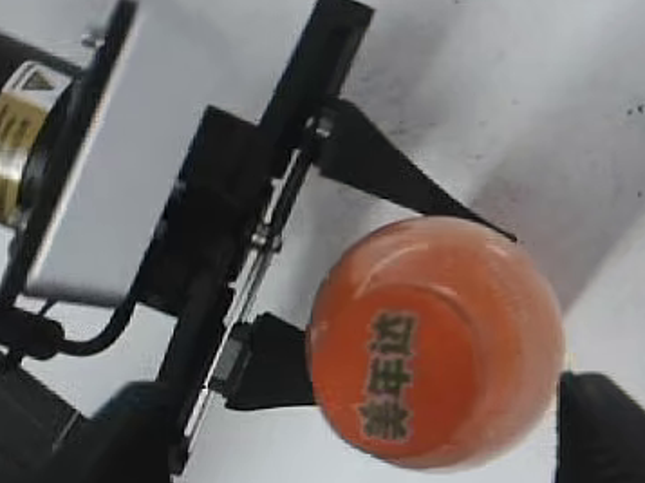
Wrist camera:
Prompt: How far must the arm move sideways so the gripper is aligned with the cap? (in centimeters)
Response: 1.1 right

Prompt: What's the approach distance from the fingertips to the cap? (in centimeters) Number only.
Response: 3.4

